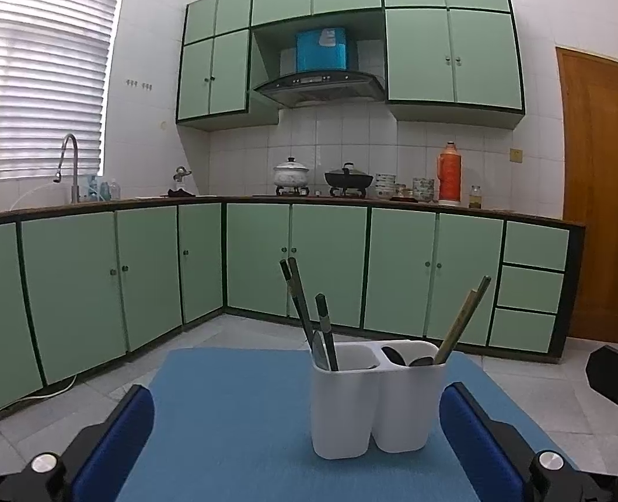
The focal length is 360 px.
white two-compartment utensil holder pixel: (376, 404)
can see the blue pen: No
